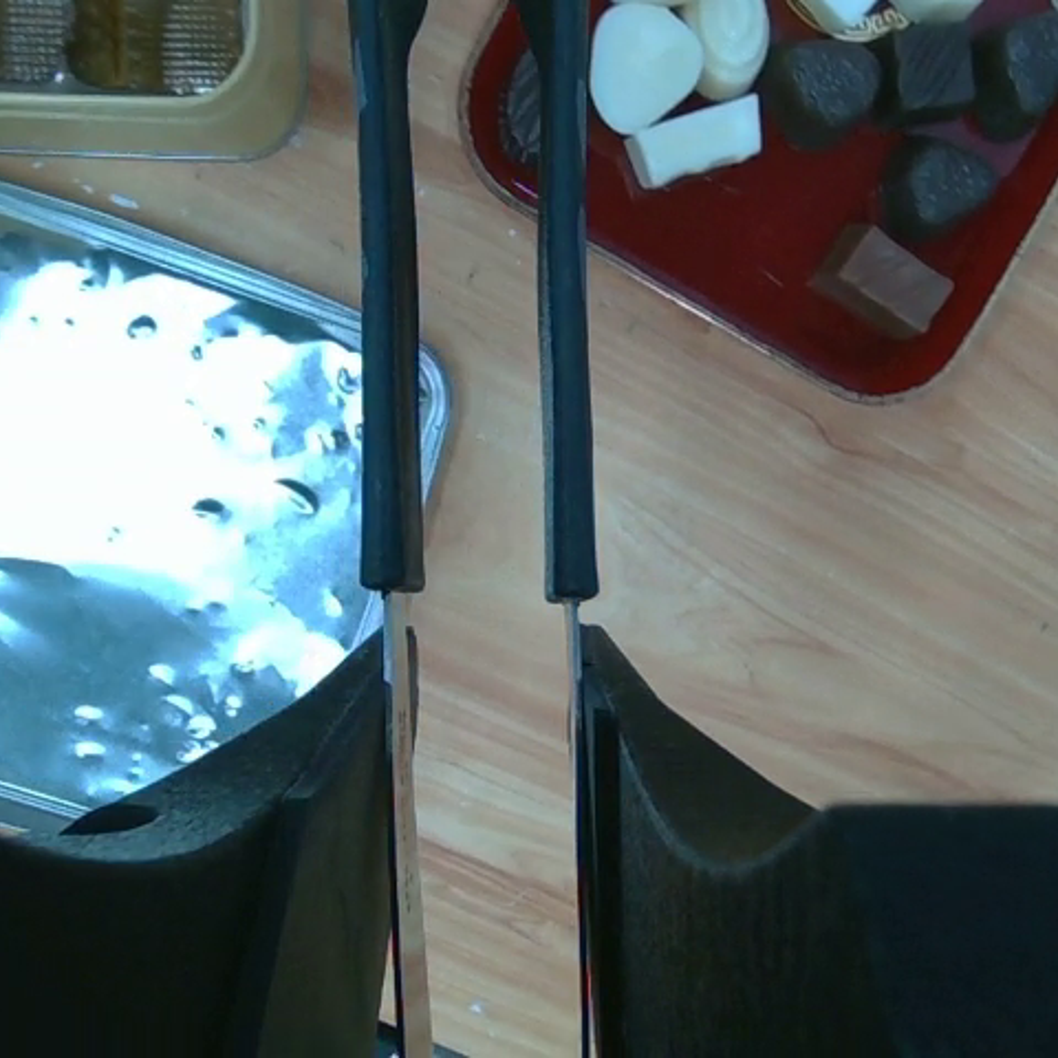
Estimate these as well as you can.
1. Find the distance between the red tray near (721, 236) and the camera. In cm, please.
29.1 cm
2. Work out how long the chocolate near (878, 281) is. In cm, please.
3.6 cm
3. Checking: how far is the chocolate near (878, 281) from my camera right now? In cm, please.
28.1 cm
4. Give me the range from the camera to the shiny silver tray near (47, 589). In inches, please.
11.6 in
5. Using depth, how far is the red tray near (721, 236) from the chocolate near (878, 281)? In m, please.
0.048 m
